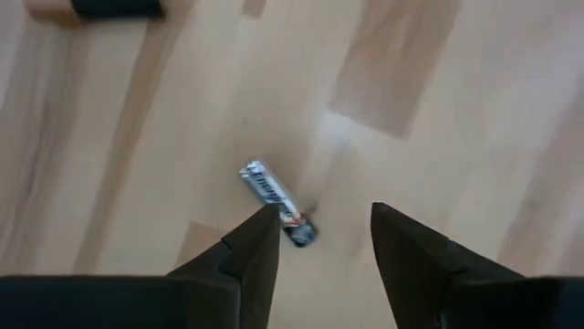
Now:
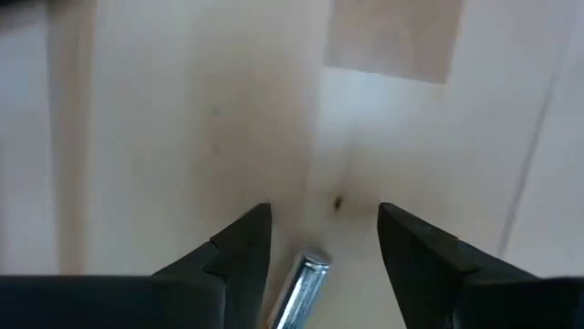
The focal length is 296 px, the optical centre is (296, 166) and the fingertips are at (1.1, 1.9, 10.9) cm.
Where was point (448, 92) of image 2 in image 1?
[405, 146]
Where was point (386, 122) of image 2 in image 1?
[359, 158]
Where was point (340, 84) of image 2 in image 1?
[333, 123]
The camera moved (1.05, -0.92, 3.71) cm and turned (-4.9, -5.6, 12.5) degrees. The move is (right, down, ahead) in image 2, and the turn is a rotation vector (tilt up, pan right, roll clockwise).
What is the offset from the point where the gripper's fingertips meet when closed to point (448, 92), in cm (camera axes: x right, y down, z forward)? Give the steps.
Same point in image 1: (405, 146)
Lens distortion: small
Without the rotation = (405, 146) rotated by (4.9, 5.6, -12.5) degrees = (430, 91)
Shift in x = 430 - 448 = -18 px
Pixels from centre = 430 - 296 = 134 px
Depth = (focal length · move right - pixels from centre · move ahead) / shift = (296 · 1.05 - 134 · 3.71) / (-18) = (310.8 - 497.14) / (-18) = -186.34 / (-18) = 10.4 cm
Right of the camera = (x - centre x) · depth / focal length = (448 - 296) · 10.4 / 296 = 5.3 cm
Down from the camera = (y - centre y) · depth / focal length = (92 - 166) · 10.4 / 296 = -2.6 cm
From the fingertips = (right, down, depth) - fingertips = (5.3, -2.6, 10.4) - (1.1, 1.9, 10.9) = (4.2, -4.5, -0.5) cm
Is that point where the fingertips would close? no
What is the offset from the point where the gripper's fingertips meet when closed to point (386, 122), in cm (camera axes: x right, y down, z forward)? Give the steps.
Same point in image 1: (359, 158)
Lens distortion: small
Without the rotation = (359, 158) rotated by (4.9, 5.6, -12.5) degrees = (384, 115)
Shift in y = 115 - 122 = -7 px, too small to triangulate
Depth ≈ 10.5 cm
Right of the camera = (x - centre x) · depth / focal length = (386 - 296) · 10.5 / 296 = 3.2 cm
Down from the camera = (y - centre y) · depth / focal length = (122 - 166) · 10.5 / 296 = -1.6 cm
From the fingertips = (right, down, depth) - fingertips = (3.2, -1.6, 10.5) - (1.1, 1.9, 10.9) = (2.1, -3.5, -0.4) cm
Is that point where the fingertips would close? no
